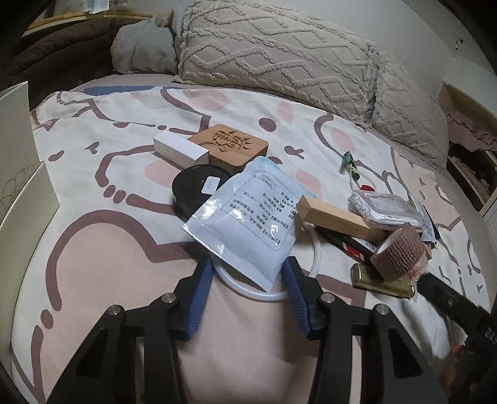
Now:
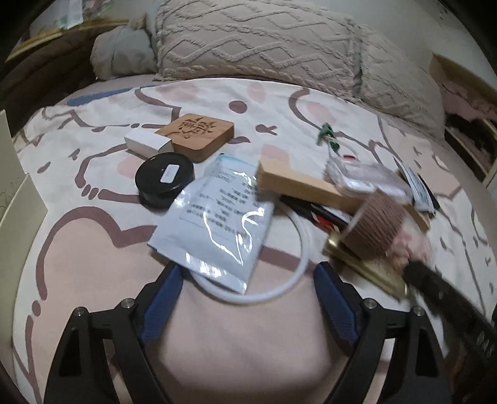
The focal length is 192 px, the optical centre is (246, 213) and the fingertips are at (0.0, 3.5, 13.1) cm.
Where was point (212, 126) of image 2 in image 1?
[247, 143]
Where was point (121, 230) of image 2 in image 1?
[157, 244]
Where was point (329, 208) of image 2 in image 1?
[357, 238]
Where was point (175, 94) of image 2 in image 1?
[203, 101]
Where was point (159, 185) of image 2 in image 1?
[199, 196]
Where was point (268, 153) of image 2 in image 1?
[302, 179]
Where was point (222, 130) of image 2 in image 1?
[258, 149]
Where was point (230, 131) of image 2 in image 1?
[264, 150]
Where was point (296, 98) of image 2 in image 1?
[321, 123]
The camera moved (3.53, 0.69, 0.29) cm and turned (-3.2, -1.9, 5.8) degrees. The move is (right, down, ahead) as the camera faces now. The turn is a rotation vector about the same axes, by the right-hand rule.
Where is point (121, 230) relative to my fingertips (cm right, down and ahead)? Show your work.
In image 1: (157, 244)
Lens distortion: too large to triangulate
Estimated depth ≈ 11.4 cm
Right of the camera ≈ -8.8 cm
Down from the camera ≈ 1.1 cm
From the fingertips = (right, down, depth) - fingertips = (-8.8, 1.1, 11.4) - (0.0, 3.5, 13.1) = (-8.8, -2.4, -1.7) cm
Between the fingers? no
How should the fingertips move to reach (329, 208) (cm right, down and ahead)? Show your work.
In image 1: (357, 238)
Lens distortion: too large to triangulate
Estimated depth ≈ 13.0 cm
Right of the camera ≈ 6.1 cm
Down from the camera ≈ -0.4 cm
From the fingertips = (right, down, depth) - fingertips = (6.1, -0.4, 13.0) - (0.0, 3.5, 13.1) = (6.1, -3.9, -0.1) cm
Between the fingers? no
